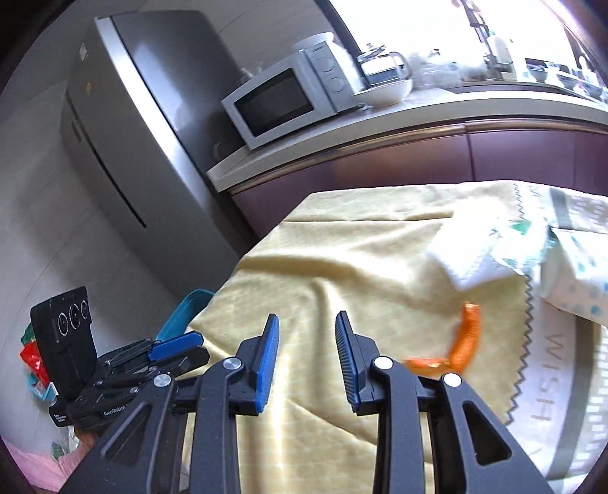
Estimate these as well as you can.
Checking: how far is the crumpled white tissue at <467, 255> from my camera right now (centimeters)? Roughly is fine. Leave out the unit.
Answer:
16
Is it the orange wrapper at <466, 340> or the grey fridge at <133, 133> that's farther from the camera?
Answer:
grey fridge
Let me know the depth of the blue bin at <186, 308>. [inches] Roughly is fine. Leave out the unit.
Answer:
19
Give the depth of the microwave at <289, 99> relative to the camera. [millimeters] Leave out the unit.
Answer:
614
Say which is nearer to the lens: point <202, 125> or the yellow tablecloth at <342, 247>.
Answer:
yellow tablecloth at <342, 247>
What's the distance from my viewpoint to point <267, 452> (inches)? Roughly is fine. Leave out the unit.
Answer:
5
